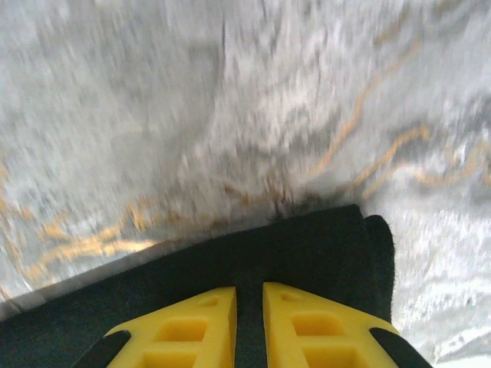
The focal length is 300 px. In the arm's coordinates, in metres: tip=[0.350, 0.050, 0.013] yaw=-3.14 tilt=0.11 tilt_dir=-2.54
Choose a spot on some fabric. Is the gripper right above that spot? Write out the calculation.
Fabric: pixel (333, 253)
Going straight down, the gripper lands at: (249, 297)
Error right in the picture: about 0.025 m
Error up in the picture: about 0.016 m
Picture right, in the arm's axes = (cos(yaw), sin(yaw)) = (cos(-3.14), sin(-3.14)) = (-1.000, -0.002)
Picture up, in the arm's axes = (-sin(yaw), cos(yaw)) = (0.002, -1.000)
Move = error right * picture right + error up * picture up = 0.025 * (-1.000, -0.002) + 0.016 * (0.002, -1.000) = (-0.025, -0.016) m
New position = tip + move = (0.350, 0.050) + (-0.025, -0.016) = (0.325, 0.034) m
Length of the move = sqrt((-0.025)^2 + (-0.016)^2) = 0.030 m
Lined up (within 0.02 m)? 0.030 >= 0.02, so no
